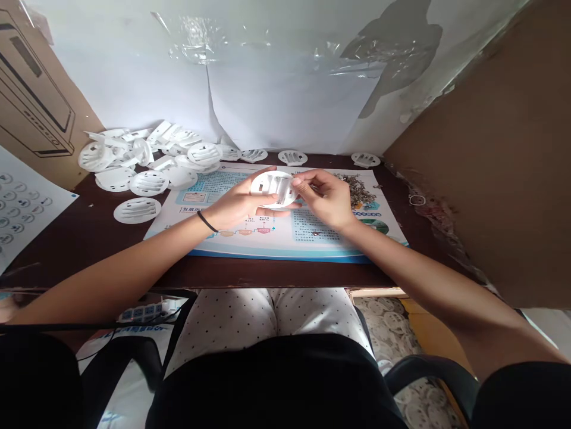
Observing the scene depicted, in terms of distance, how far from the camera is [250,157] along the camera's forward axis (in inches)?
16.87

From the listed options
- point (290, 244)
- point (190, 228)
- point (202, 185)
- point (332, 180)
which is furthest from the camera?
point (202, 185)

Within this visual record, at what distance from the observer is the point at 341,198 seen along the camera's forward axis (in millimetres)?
261

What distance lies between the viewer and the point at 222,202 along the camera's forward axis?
9.54 inches

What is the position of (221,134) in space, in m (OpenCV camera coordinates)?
(-0.143, -0.238, 0.414)

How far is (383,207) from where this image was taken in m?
0.39

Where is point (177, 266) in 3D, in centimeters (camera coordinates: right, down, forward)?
(-17.8, 11.3, 29.3)

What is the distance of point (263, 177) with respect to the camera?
27.0 cm

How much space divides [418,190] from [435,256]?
0.19 meters

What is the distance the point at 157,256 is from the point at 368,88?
48.8 cm

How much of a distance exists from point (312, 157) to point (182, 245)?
408 millimetres

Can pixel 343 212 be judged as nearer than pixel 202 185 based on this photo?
Yes

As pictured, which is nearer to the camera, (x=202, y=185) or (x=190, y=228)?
(x=190, y=228)

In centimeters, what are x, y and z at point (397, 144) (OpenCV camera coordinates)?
(25.7, -21.5, 47.3)

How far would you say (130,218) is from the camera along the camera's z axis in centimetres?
27.4

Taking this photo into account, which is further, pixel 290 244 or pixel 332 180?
pixel 290 244

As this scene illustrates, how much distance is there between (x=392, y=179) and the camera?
1.522ft

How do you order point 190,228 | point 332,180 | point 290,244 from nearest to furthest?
point 190,228, point 332,180, point 290,244

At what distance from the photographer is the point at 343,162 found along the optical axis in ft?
1.59

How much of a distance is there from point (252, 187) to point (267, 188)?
0.079 ft

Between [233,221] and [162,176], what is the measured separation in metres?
0.21

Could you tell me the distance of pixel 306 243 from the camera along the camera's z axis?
30.9 centimetres

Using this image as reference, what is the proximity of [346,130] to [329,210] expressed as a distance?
306 millimetres
